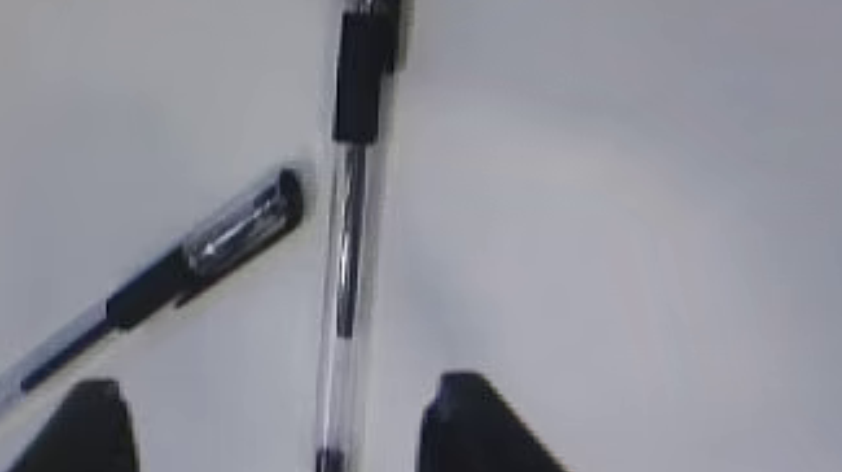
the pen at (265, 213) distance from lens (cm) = 30.2
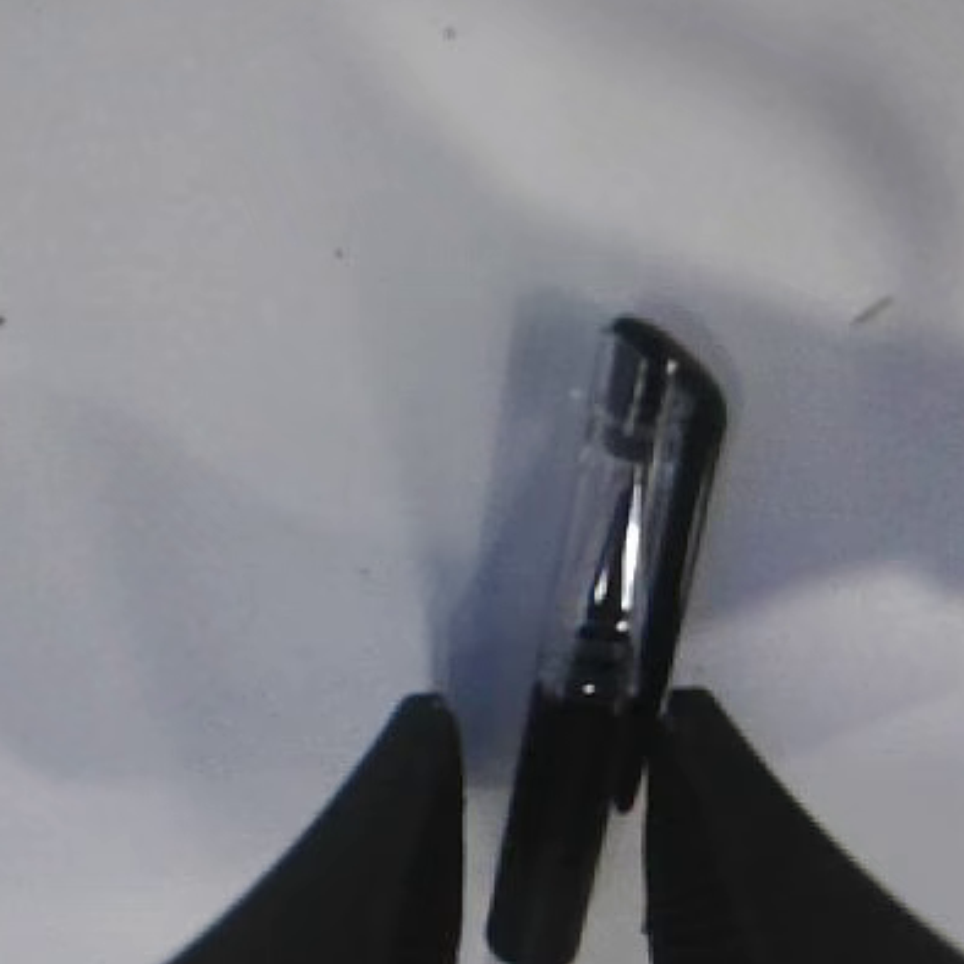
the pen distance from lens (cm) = 10.7
